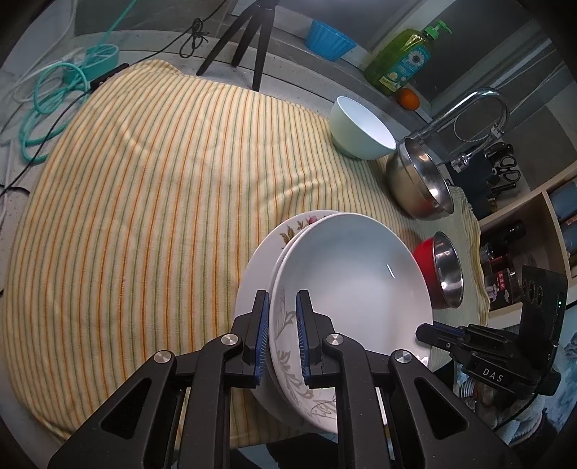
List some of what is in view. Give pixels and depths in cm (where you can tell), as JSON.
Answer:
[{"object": "striped cloth", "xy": [144, 180], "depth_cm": 15.4}, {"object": "pale green bowl", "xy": [361, 126]}]

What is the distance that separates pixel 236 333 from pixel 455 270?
12.92 inches

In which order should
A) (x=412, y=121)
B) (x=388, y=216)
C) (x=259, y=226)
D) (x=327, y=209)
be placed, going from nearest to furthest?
(x=259, y=226) → (x=327, y=209) → (x=388, y=216) → (x=412, y=121)

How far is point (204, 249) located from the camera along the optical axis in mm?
160

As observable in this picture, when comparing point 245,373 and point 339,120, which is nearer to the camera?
point 245,373

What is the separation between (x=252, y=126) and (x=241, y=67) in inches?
9.35

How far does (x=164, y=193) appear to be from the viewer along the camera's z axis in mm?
160

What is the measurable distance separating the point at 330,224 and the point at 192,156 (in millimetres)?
136

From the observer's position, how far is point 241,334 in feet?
0.275

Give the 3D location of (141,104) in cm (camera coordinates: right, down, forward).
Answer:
(-15.8, -14.9, 17.3)

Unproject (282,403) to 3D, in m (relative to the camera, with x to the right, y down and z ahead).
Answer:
(-0.001, 0.106, 0.113)

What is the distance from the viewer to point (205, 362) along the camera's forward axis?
2.49 inches

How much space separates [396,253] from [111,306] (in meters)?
0.243

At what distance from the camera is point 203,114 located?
0.676 feet

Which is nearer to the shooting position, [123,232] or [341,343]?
[341,343]

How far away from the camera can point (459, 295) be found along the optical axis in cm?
23.4

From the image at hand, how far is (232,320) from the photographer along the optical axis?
150 millimetres

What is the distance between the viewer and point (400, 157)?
0.856 ft
